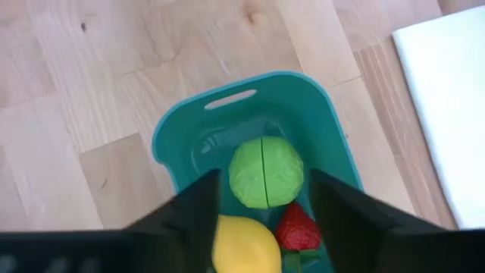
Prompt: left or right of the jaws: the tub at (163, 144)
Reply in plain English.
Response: Left, that's it.

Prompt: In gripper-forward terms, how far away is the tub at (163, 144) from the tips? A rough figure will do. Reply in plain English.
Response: I'd say 35 millimeters.

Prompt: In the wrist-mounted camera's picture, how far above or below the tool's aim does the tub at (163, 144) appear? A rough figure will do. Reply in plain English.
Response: Should be 4 millimeters up.

